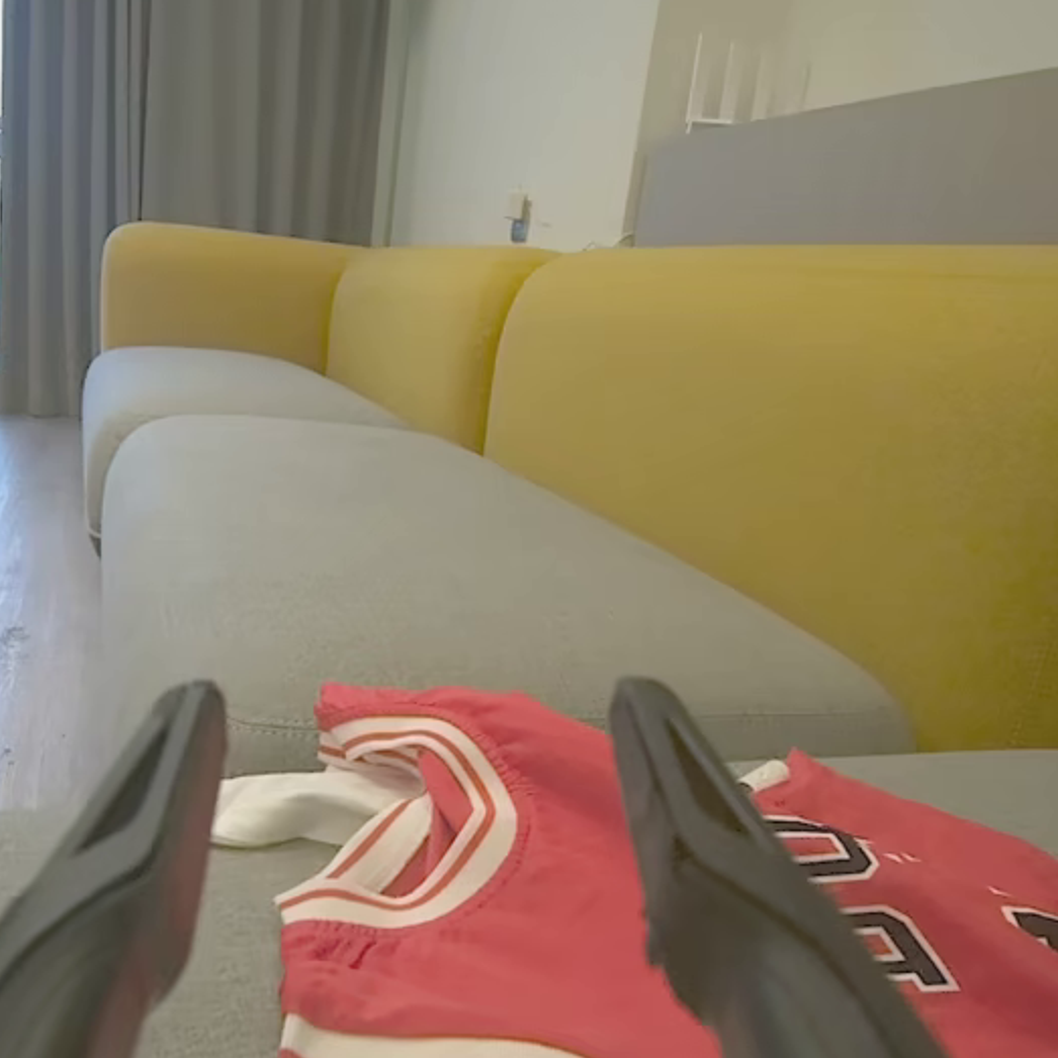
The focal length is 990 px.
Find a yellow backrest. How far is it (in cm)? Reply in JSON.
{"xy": [1008, 454], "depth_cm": 71.8}
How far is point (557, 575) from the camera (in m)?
0.835
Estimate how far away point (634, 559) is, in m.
0.953
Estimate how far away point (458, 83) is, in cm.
267.2
